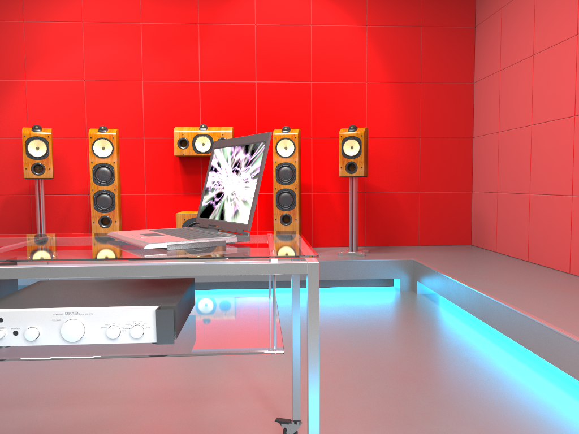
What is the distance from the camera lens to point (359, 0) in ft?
14.7

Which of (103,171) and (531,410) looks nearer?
(531,410)

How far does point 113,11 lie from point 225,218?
3.73 meters

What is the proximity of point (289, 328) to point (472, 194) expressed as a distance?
8.49 ft

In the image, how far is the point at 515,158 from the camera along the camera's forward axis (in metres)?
3.88

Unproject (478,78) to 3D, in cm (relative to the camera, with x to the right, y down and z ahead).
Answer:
(170, -124, 451)

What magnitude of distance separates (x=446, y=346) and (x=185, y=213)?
224 cm

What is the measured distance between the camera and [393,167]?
15.1 ft

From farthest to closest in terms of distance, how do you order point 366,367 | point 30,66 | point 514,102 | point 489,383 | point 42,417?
point 30,66 > point 514,102 > point 366,367 > point 489,383 > point 42,417

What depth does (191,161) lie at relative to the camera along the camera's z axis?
4494 mm

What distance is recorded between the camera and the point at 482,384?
6.85ft

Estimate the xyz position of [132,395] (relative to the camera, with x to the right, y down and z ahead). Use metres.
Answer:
(-0.63, 0.71, 2.01)

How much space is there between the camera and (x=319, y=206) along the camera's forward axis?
4.59m

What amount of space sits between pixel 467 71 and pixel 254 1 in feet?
6.67

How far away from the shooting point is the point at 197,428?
5.67 feet

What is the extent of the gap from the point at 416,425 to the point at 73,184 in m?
3.73

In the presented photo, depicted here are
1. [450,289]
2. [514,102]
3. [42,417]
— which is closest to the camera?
[42,417]

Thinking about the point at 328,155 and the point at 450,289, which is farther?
the point at 328,155

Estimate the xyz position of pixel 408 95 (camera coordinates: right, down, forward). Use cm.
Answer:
(109, -111, 457)

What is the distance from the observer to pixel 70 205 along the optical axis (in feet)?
14.6

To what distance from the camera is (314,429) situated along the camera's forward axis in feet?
3.57

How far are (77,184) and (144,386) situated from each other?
9.38 ft

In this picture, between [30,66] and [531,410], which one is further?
[30,66]
